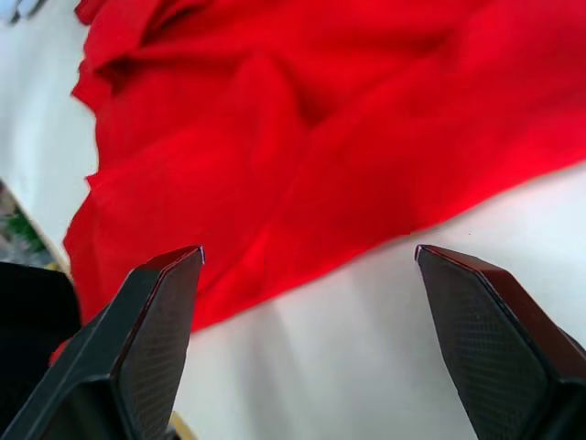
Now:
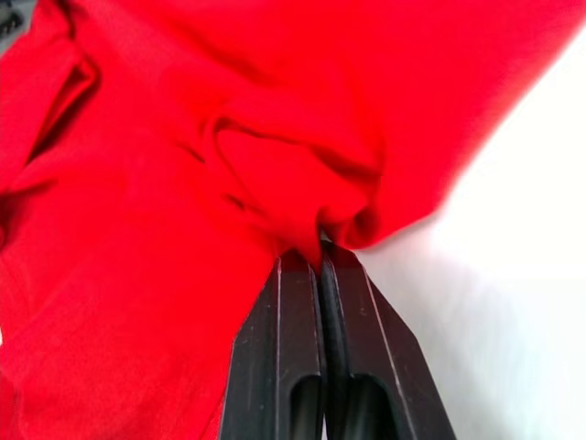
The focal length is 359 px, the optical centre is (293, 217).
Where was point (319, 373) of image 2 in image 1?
on the gripper
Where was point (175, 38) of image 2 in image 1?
out of view
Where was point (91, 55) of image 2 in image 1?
out of view
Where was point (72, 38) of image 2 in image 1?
out of view
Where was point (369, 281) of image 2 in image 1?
on the gripper
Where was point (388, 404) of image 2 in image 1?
on the gripper
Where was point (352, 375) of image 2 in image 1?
on the gripper
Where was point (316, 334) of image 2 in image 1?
on the gripper
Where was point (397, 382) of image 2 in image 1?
on the gripper
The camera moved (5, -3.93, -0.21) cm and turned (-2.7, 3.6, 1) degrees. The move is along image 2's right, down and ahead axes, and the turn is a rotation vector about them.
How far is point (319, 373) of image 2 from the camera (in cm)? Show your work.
Same point in image 1: it moves with the camera, so can't triangulate
Depth by eye ~ 5.6 cm
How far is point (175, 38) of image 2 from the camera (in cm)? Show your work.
Same point in image 1: out of view, so can't triangulate
Depth by eye ~ 11.2 cm
